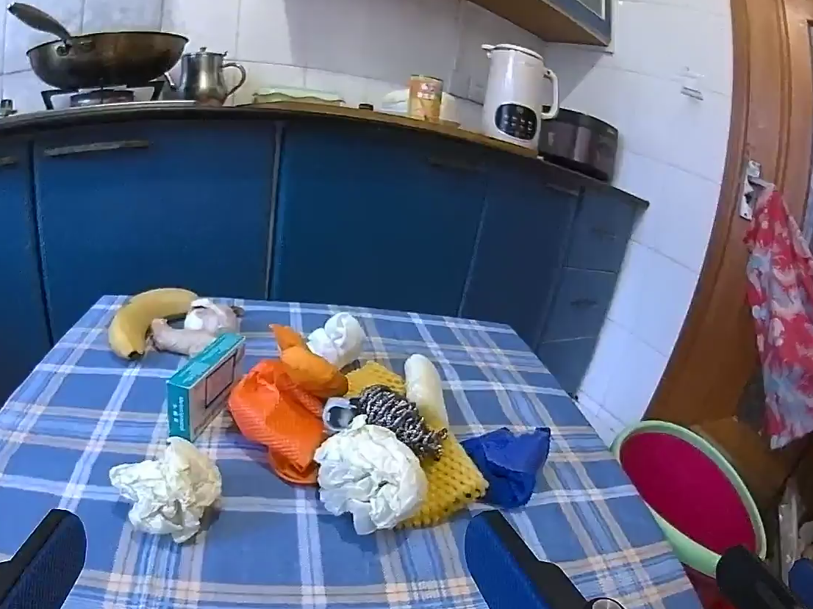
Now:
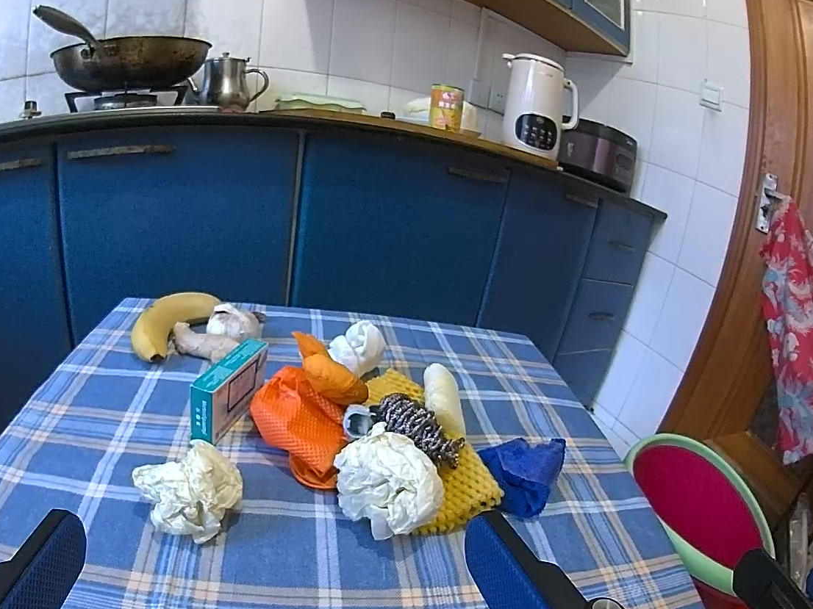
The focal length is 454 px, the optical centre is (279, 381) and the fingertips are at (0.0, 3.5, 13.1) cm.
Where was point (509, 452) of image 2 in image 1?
[493, 442]
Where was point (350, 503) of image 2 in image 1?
[331, 498]
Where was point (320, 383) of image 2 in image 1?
[298, 376]
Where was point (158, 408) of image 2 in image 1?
[136, 405]
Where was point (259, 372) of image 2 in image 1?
[237, 366]
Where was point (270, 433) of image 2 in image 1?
[249, 428]
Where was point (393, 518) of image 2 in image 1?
[376, 512]
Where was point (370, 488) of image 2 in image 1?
[352, 482]
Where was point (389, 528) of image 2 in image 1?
[372, 522]
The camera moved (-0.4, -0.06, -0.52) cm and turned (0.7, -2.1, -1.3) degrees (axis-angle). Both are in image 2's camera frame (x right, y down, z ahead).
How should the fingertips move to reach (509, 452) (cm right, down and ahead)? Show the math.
Same point in image 1: (493, 442)
Lens distortion: too large to triangulate
Estimated depth ≈ 30.3 cm
Right of the camera ≈ 17.0 cm
Down from the camera ≈ 5.3 cm
From the fingertips = (right, down, depth) − fingertips = (17.0, 5.3, 30.3) − (0.0, 3.5, 13.1) = (17.0, 1.8, 17.2) cm
Between the fingers? no
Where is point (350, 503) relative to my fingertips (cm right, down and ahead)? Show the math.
Same point in image 1: (331, 498)
Lens distortion: small
Without the rotation = (331, 498) rotated by (-0.7, 2.1, 1.3) degrees = (345, 506)
Disparity in x = 345 − 350 = -5 px, too small to triangulate
Estimated depth ≈ 27.0 cm
Right of the camera ≈ 4.4 cm
Down from the camera ≈ 7.5 cm
From the fingertips = (right, down, depth) − fingertips = (4.4, 7.5, 27.0) − (0.0, 3.5, 13.1) = (4.4, 4.0, 13.9) cm
Between the fingers? no
